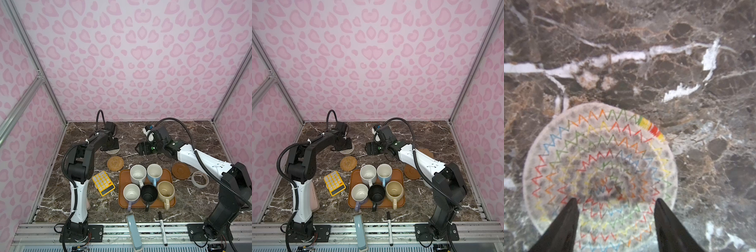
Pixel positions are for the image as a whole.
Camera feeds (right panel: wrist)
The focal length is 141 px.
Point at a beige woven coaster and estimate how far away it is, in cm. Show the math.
Position in the image: (600, 152)
Edges: (522, 176), (677, 176)
Size in pixels = 677 - 522 = 155 px
True size ~ 10.7 cm
Depth = focal length * true size / size in pixels = 141 * 10.7 / 155 = 9.7 cm
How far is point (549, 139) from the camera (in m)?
0.092
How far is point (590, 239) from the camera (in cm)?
10.1
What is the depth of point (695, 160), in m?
0.111
